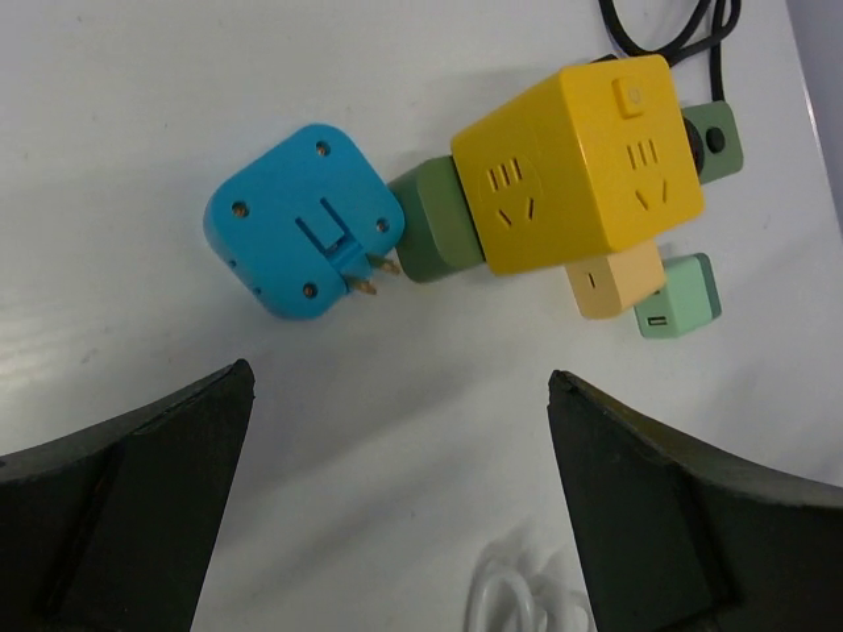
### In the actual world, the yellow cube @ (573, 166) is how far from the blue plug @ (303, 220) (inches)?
I get 3.7 in.

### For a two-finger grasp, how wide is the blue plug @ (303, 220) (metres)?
Approximately 0.065 m.

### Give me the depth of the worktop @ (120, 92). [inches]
That's 6.7 in.

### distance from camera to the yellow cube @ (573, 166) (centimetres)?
15.8 cm from the camera.

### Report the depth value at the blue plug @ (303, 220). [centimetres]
I'd say 18.4 cm.

